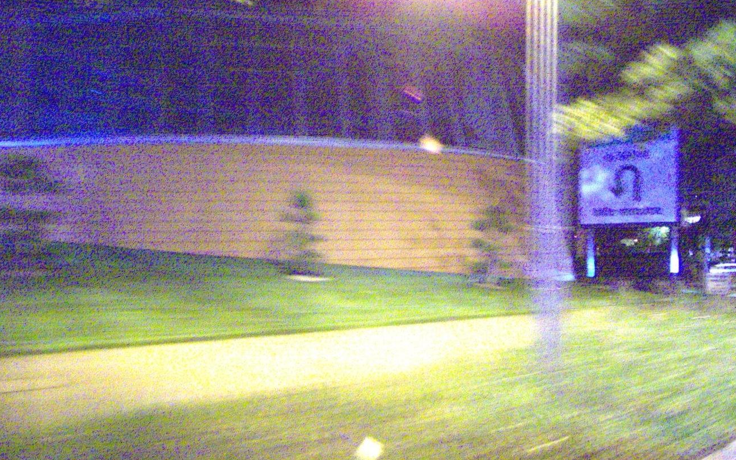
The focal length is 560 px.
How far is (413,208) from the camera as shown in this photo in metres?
19.0

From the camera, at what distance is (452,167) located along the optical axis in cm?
2021

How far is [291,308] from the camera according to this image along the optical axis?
10.5 meters

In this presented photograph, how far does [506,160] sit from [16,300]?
1735 cm

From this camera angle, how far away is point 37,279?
10.6 meters

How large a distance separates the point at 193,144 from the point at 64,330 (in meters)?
11.0

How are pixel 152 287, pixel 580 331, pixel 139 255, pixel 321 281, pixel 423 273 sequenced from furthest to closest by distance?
pixel 423 273, pixel 139 255, pixel 321 281, pixel 152 287, pixel 580 331

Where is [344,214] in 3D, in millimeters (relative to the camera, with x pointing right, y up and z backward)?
(-743, 485, -18129)

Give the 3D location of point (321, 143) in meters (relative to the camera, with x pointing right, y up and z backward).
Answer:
(-1.51, 2.70, -18.54)

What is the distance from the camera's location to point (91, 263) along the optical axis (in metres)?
12.9

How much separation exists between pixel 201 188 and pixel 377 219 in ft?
18.3

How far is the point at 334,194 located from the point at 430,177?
11.7 feet

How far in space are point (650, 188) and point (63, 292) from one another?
64.5 feet

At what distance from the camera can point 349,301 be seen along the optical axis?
11765 millimetres

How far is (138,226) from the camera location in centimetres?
1714

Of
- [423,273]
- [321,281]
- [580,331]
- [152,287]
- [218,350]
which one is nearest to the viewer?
[580,331]

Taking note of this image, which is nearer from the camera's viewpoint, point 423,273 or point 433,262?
point 423,273

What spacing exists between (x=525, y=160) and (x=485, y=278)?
7547 millimetres

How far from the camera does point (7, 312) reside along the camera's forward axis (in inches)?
325

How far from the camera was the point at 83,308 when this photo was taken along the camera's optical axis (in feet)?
29.6

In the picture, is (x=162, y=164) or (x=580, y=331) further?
(x=162, y=164)

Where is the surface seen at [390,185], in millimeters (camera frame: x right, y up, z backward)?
(781, 1414, -18896)

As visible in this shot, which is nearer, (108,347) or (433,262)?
(108,347)
